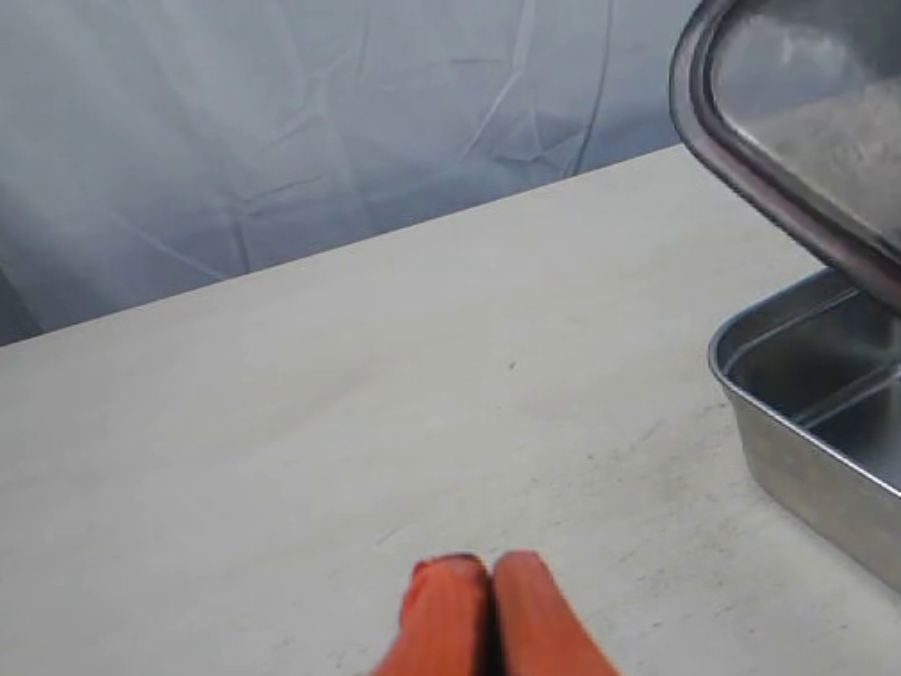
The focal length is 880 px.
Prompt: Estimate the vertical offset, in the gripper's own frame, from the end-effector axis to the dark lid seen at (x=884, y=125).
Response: The up/down move of the end effector in its own frame that lines it up with the dark lid seen at (x=884, y=125) is 0.052 meters up.

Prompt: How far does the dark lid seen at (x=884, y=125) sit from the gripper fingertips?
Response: The dark lid seen at (x=884, y=125) is 0.225 meters away.

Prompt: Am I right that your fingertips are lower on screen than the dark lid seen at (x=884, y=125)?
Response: Yes.

